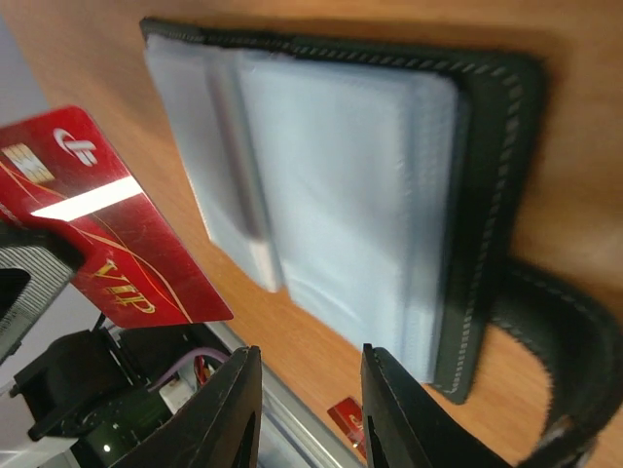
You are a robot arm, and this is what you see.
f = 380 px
Q1. Would the NumPy slice img[:, img.shape[1] // 2:] include the part of the card holder at pixel (449, 283)?
A) no B) yes
A1. B

Q2. If a curtain were drawn across the photo starting from the right edge, would the card holder at pixel (449, 283) be hidden before the centre is?
A) no B) yes
A2. B

